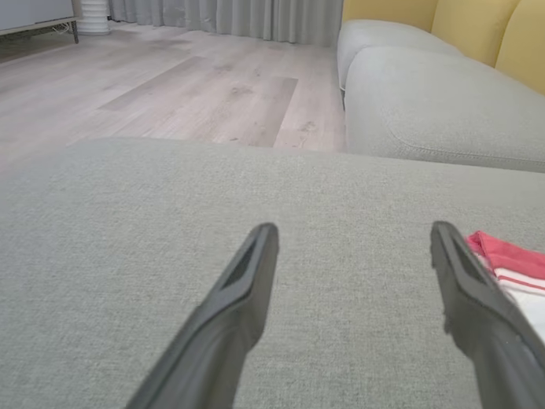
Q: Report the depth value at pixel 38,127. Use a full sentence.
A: Seen from the camera, pixel 38,127 lies at a depth of 1.51 m.
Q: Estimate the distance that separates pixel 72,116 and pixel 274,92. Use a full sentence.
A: distance from pixel 72,116 to pixel 274,92 is roughly 0.92 m
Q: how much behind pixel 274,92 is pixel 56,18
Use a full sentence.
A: Seen from the camera, pixel 56,18 lies further off than pixel 274,92 by about 0.49 m.
